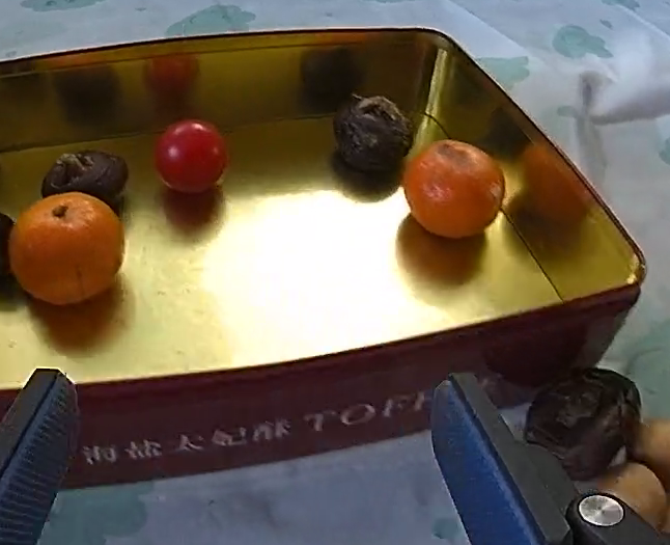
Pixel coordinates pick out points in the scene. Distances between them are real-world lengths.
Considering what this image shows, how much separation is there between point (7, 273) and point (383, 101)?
175 millimetres

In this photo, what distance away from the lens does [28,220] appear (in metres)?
0.20

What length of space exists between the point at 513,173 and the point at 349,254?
0.08 m

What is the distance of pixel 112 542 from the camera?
159 millimetres

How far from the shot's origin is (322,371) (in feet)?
0.51

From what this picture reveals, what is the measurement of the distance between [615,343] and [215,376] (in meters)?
0.16

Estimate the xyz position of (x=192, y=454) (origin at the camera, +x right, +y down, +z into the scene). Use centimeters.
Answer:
(-3.8, 5.1, 16.8)

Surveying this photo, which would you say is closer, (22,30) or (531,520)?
(531,520)

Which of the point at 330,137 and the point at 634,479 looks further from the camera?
the point at 330,137

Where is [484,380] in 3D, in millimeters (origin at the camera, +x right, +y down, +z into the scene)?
(45, 32, 185)

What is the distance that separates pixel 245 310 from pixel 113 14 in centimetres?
27.5

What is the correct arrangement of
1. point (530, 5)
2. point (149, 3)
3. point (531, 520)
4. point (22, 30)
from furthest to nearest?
point (530, 5) > point (149, 3) > point (22, 30) > point (531, 520)

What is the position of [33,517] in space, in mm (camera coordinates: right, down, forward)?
(-44, 38, 83)

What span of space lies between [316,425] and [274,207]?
11.6 cm

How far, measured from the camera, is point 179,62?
269 millimetres

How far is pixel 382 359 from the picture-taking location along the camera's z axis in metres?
0.16

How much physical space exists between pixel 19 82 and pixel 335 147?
0.15 meters

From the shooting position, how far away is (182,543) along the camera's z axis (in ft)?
0.53

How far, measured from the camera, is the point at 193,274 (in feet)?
0.77

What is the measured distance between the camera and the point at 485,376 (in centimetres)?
18.3

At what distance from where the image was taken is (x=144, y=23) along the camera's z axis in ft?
1.25

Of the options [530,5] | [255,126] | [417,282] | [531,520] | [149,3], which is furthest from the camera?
[530,5]

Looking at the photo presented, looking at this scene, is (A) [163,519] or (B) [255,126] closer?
(A) [163,519]
